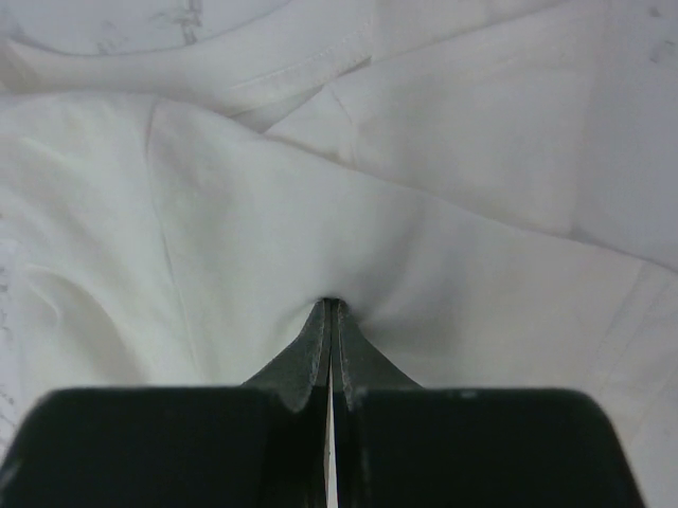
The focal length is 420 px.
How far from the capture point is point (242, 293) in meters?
0.166

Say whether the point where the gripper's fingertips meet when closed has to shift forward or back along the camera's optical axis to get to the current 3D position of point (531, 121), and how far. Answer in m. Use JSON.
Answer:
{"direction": "back", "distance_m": 0.020}

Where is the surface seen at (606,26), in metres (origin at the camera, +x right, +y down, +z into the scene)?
(0.078, -0.066, 0.118)

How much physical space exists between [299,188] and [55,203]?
10.7 cm

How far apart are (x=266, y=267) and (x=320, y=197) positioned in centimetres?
3.5

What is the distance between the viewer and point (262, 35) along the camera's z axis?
0.475ft

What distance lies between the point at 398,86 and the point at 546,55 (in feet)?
0.148

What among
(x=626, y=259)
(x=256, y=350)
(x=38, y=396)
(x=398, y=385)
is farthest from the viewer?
(x=38, y=396)

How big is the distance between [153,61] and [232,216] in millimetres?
66

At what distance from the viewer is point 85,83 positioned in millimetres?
165

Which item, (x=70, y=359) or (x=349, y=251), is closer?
(x=349, y=251)

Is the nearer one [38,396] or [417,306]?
[417,306]

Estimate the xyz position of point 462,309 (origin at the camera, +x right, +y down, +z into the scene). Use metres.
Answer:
(0.043, 0.019, 0.143)

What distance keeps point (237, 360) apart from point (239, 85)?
0.357ft

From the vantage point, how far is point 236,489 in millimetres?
29

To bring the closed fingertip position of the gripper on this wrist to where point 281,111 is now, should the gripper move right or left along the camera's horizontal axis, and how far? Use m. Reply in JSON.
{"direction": "left", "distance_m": 0.019}

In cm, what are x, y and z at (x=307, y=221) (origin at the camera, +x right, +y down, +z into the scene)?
(-1.1, -1.2, 15.1)

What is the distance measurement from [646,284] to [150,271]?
0.584 ft

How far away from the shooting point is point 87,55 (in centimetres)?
16.2

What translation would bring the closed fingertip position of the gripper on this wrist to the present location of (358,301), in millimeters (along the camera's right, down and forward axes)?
(10, -4, 2)

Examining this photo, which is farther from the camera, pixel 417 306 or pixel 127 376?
pixel 127 376

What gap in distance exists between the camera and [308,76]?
0.145m

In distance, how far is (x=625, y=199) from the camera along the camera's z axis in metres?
0.125

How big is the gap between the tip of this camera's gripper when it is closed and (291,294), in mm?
20

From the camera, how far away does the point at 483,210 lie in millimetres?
138

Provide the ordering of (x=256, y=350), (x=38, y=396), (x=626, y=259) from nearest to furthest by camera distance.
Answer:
1. (x=626, y=259)
2. (x=256, y=350)
3. (x=38, y=396)

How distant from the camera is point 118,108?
0.158m
